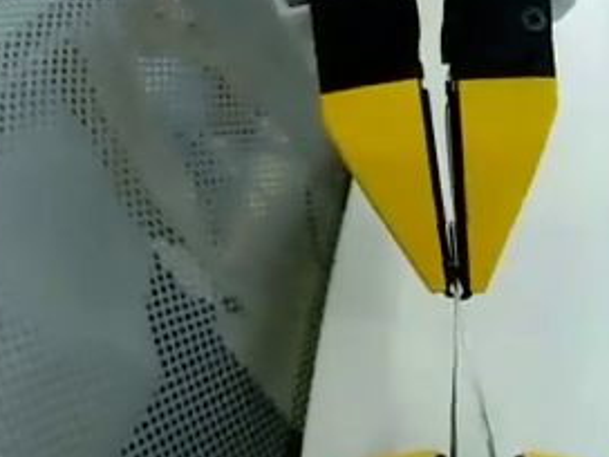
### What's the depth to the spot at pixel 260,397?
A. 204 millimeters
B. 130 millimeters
A.

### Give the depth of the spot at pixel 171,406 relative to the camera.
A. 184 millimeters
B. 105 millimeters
A.

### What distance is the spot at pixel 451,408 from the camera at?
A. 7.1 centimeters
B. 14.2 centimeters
B.

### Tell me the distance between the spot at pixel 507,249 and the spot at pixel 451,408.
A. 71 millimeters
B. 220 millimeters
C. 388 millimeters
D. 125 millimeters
A.

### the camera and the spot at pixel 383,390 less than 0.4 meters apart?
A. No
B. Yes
B.

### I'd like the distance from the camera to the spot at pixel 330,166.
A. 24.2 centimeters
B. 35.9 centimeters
A.

